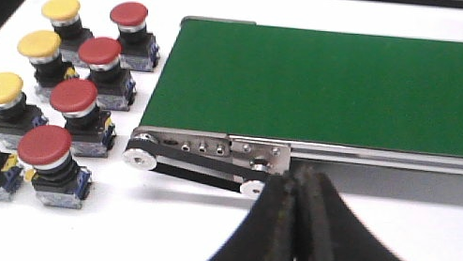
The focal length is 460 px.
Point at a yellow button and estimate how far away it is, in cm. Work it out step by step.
Pixel: (42, 43)
Edges: (18, 44), (59, 44)
Apparent span = 59 - 18 = 41 px
Physical span ≈ 3.7 cm
Distance = focal length × physical span / apparent span = 460 × 3.7 / 41 = 41.5 cm
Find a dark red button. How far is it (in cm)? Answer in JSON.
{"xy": [44, 145], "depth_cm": 35.6}
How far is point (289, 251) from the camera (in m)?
0.085
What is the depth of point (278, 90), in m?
0.414
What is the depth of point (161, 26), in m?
0.576
